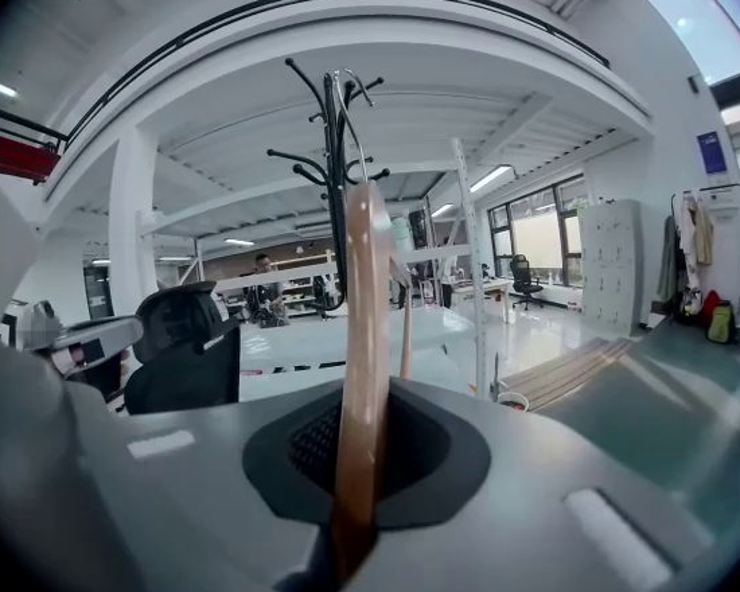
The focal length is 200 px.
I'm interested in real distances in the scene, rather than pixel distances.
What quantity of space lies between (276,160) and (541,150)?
12.751ft

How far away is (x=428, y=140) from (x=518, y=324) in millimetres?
3215

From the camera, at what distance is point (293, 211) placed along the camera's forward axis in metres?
1.293

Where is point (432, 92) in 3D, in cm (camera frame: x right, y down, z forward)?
(52.6, -175.5, 121.5)

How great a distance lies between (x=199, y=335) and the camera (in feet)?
1.411

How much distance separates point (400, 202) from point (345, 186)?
3.371 ft

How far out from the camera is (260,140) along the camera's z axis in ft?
5.269

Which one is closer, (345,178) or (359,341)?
(359,341)

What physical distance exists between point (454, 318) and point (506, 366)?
5.059ft

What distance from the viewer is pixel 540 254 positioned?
362.8cm

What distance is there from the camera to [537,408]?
44.02 inches

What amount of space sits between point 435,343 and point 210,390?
0.925 metres

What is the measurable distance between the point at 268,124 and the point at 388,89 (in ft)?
3.687

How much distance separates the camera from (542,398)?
48.74 inches

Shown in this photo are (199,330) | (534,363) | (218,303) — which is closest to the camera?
(199,330)

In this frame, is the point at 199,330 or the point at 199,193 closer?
the point at 199,330

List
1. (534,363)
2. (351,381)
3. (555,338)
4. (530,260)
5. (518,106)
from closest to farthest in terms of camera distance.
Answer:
(351,381), (518,106), (534,363), (555,338), (530,260)

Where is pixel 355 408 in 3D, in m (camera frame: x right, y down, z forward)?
(-0.006, 0.046, 0.079)

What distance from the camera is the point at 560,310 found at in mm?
3023

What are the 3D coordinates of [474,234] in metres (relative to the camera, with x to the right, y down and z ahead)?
(0.493, -0.285, 0.862)

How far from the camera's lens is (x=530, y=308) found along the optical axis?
11.580 feet

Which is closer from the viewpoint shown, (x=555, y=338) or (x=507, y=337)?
(x=555, y=338)

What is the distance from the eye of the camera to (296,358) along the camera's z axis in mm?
918
